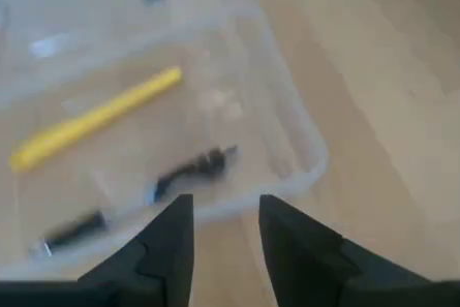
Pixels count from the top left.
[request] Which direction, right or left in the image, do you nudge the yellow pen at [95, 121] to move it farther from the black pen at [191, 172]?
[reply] Left.
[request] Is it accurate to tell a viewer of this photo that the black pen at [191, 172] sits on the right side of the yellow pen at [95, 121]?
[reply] Yes.
